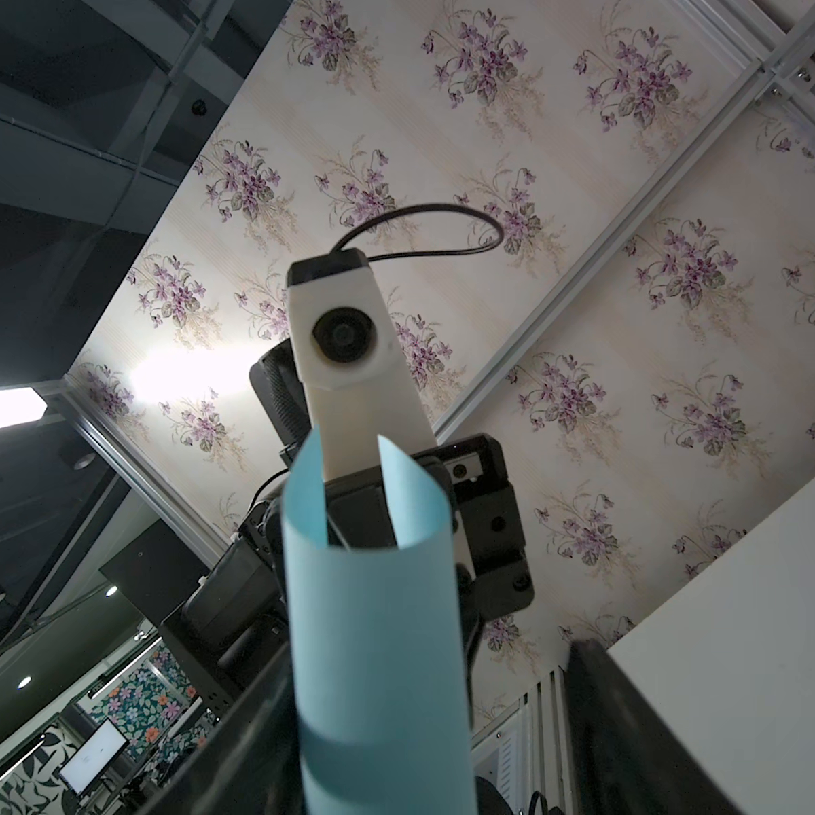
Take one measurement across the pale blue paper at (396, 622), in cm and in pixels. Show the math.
Real size: about 2.8 cm
Edges: (290, 632), (459, 617)
Apparent size = sqrt((459 - 290)^2 + (632 - 617)^2) = 170 px
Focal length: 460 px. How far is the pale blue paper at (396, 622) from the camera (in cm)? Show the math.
Distance = focal length * real size / apparent size = 460 * 2.8 / 170 = 7.6 cm
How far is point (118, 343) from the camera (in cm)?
78.9
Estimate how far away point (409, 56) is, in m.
0.639
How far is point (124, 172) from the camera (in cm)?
231.5
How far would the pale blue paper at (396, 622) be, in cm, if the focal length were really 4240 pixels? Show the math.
Distance = focal length * real size / apparent size = 4240 * 2.8 / 170 = 69.8 cm
